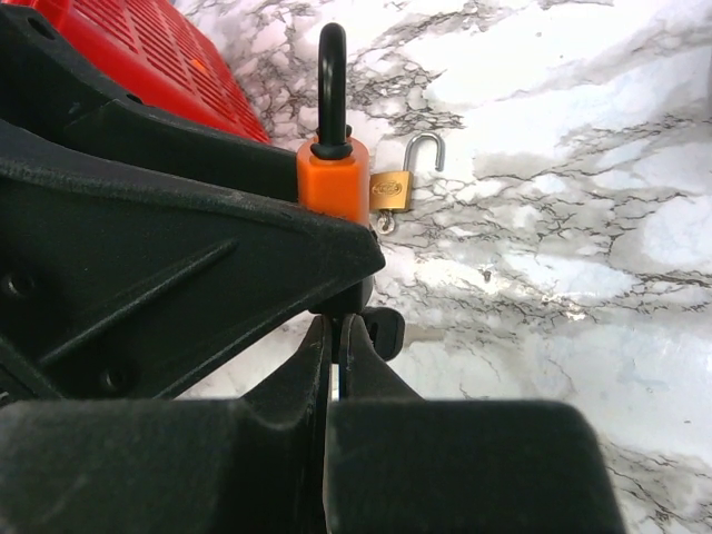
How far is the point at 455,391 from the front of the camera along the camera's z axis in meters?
0.293

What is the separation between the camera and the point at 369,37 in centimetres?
40.9

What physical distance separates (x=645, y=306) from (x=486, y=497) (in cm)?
26.2

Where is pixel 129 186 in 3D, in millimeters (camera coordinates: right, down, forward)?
(-47, -17, 88)

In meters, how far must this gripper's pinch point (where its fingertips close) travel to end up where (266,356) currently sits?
0.265

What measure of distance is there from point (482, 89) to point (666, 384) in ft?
0.764

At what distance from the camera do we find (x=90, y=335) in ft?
0.315

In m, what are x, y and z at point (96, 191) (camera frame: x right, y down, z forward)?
(-0.052, -0.015, 0.086)

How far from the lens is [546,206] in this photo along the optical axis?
0.285 m

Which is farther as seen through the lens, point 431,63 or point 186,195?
point 431,63

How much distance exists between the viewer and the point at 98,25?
0.853 feet

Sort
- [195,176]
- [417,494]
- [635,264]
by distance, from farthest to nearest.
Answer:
1. [635,264]
2. [195,176]
3. [417,494]

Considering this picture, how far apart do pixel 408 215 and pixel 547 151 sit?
4.25 inches

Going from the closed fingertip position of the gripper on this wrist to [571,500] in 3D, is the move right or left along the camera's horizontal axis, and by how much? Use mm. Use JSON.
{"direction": "right", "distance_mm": 20}

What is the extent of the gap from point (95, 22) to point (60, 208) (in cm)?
23.5

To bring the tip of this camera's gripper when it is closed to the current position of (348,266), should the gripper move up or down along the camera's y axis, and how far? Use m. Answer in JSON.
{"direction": "up", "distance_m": 0.020}

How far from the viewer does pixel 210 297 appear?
0.106 m

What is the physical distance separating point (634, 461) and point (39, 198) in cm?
28.1

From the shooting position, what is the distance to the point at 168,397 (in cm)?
10.5

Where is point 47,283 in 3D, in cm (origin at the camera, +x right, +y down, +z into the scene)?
(-7.0, 0.3, 9.7)

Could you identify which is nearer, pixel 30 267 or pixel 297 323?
pixel 30 267

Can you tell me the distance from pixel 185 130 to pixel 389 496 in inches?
5.33

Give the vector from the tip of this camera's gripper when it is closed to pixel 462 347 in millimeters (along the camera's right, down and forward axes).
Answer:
(76, 33, 147)

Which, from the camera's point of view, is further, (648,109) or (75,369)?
(648,109)

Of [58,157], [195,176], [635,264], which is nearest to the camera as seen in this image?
[58,157]

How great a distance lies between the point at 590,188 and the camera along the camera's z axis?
0.893ft

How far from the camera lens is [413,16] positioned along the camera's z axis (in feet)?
1.260
